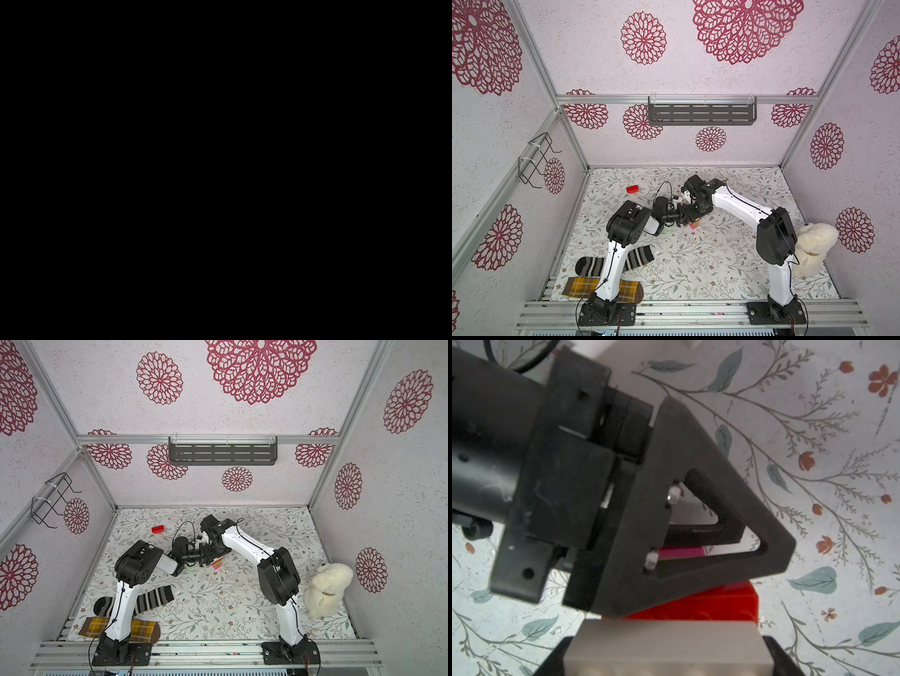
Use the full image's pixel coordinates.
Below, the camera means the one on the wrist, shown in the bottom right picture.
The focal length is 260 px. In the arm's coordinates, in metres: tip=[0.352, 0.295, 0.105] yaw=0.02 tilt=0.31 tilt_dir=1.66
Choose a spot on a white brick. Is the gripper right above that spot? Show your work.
White brick: pixel (667, 667)
Going straight down, the gripper lands at: (669, 653)
Offset right in the image: about -0.001 m
Offset up in the image: about 0.013 m (measured parallel to the ground, though from here the point appears below the landing spot)
Image right, in the arm's axes = (cos(yaw), sin(yaw)) = (cos(0.02), sin(0.02)) = (1.000, 0.020)
Image up, in the arm's axes = (-sin(yaw), cos(yaw)) = (-0.020, 1.000)
Move = offset right * image right + offset up * image up = -0.001 * (1.000, 0.020) + 0.013 * (-0.020, 1.000) = (-0.001, 0.013) m
Target = tip + move = (0.352, 0.295) + (-0.001, 0.013) = (0.351, 0.308) m
Distance to move = sqrt((-0.001)^2 + 0.013^2) = 0.013 m
Lined up (within 0.02 m)? 0.013 < 0.02, so yes
